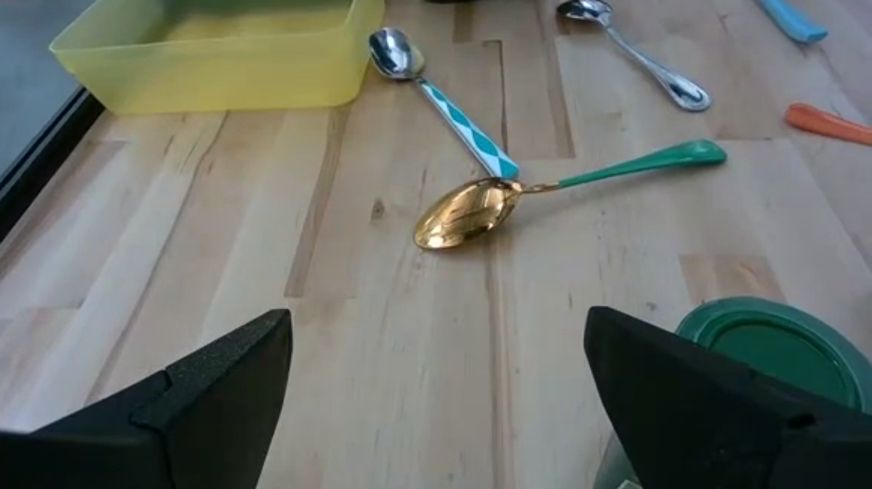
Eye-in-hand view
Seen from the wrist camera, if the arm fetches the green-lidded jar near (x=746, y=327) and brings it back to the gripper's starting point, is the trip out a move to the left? No
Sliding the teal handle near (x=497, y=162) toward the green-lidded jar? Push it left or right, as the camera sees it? Right
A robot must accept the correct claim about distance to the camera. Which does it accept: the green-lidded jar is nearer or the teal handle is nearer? The green-lidded jar is nearer
